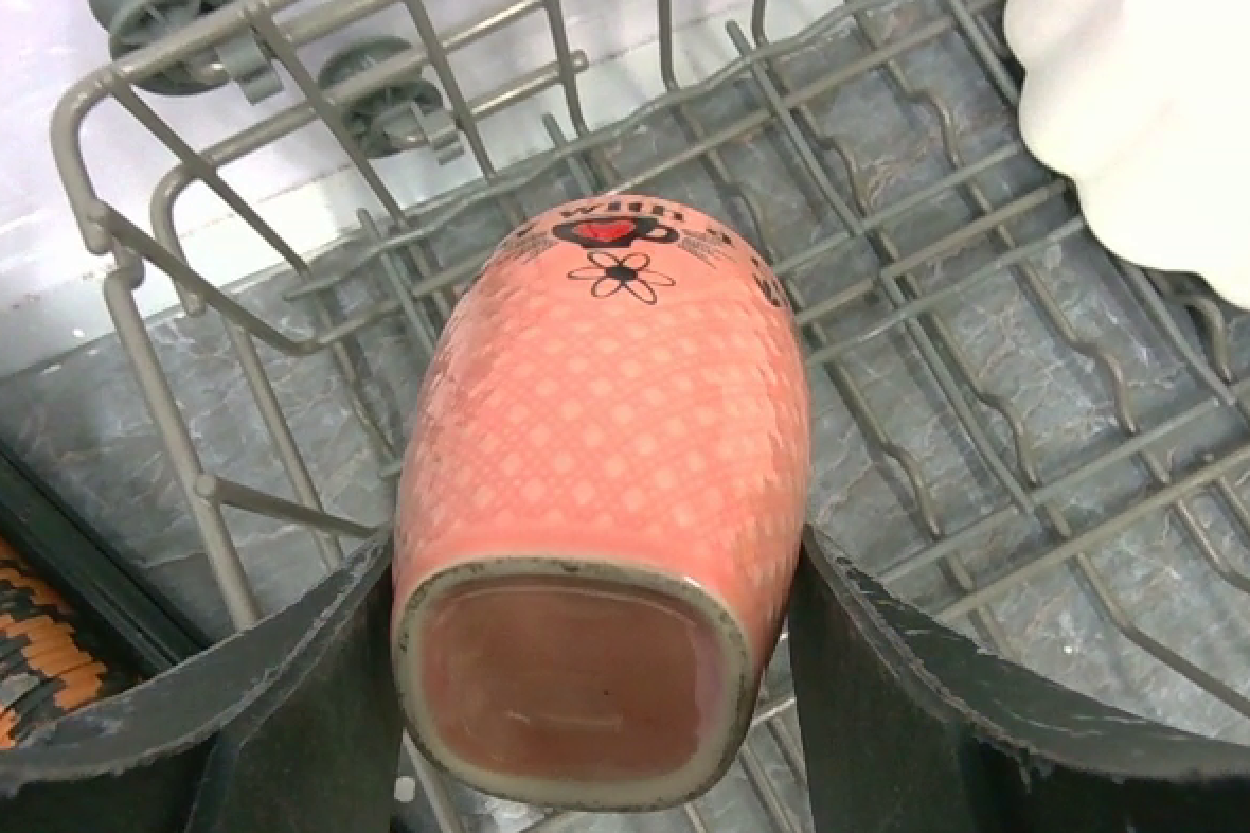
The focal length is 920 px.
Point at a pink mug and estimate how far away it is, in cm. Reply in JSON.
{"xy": [604, 437], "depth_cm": 11.0}
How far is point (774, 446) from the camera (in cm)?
12.3
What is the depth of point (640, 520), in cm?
10.6
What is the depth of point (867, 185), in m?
0.257
